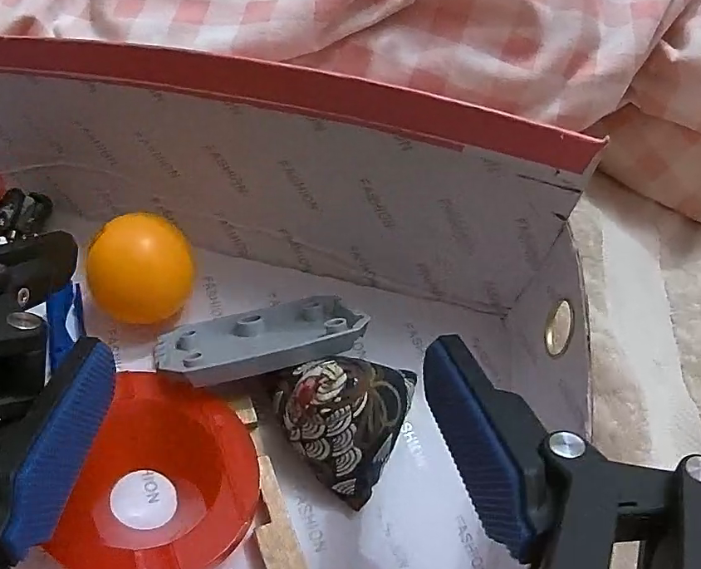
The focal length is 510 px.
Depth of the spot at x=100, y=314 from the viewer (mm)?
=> 179 mm
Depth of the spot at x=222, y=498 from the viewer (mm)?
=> 126 mm
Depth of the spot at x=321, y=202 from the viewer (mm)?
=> 174 mm
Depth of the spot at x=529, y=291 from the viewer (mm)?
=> 184 mm
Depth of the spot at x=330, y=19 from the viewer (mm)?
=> 209 mm
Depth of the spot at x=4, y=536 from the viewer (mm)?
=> 56 mm
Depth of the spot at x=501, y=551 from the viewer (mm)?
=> 147 mm
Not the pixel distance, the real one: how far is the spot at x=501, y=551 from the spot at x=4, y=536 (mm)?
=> 143 mm
